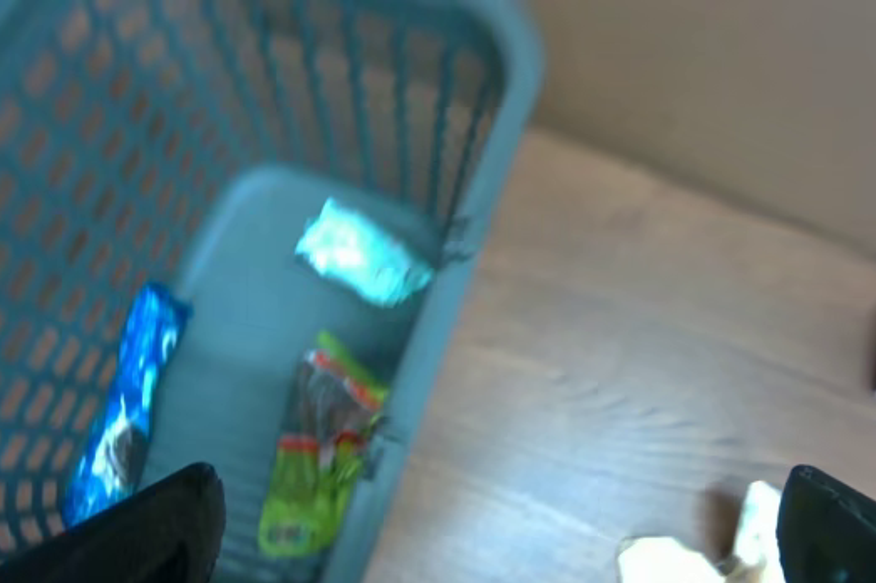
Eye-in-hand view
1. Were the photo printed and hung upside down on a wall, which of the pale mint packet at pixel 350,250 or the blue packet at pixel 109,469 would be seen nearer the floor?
the pale mint packet
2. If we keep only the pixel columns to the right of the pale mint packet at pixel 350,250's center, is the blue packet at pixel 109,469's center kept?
no
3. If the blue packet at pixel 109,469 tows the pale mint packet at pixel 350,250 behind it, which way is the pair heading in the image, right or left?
left
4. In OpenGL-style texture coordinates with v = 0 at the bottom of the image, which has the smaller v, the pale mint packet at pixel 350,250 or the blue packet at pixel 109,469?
the blue packet
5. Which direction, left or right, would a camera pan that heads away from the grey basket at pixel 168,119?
right
